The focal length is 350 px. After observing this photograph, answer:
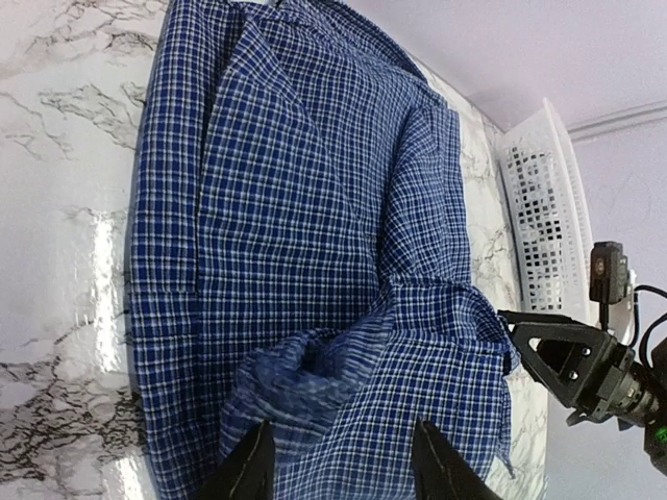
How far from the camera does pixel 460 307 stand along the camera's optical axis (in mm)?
174

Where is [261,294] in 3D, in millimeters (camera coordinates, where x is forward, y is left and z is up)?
(166, 38, -18)

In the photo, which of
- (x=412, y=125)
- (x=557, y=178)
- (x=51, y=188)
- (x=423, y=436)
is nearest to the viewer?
(x=423, y=436)

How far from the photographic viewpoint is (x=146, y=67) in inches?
5.65

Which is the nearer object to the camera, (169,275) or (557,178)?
(169,275)

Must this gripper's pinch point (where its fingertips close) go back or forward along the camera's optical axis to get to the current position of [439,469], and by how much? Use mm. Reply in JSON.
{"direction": "back", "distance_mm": 25}

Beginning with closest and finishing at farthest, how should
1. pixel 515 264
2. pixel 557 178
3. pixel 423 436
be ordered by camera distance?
pixel 423 436
pixel 557 178
pixel 515 264

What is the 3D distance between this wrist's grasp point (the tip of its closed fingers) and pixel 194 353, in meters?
0.080

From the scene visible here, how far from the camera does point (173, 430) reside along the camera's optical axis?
0.126 meters

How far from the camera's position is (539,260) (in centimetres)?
43.7

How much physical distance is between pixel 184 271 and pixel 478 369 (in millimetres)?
145

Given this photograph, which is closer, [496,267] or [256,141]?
[256,141]

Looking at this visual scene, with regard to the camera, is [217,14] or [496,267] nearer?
[217,14]

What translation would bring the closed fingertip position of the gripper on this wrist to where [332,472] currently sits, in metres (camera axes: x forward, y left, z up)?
(0.057, 0.004, -0.052)

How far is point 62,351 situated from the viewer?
106mm

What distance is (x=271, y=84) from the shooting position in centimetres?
16.5

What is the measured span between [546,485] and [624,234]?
0.556 metres

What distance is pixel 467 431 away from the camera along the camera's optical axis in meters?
0.149

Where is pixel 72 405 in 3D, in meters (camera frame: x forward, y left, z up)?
(0.104, 0.107, -0.060)

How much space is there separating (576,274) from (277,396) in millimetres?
424

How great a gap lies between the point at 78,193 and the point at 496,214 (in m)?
0.456

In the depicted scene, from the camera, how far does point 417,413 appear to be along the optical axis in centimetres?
15.7

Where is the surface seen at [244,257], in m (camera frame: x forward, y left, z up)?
(0.162, 0.045, 0.000)

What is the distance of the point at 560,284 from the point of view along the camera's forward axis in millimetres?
412

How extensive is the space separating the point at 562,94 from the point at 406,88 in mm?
384

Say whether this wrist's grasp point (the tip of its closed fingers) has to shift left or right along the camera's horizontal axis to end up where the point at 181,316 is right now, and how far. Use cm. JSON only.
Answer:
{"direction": "left", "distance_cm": 6.8}

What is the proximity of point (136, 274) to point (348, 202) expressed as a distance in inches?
4.65
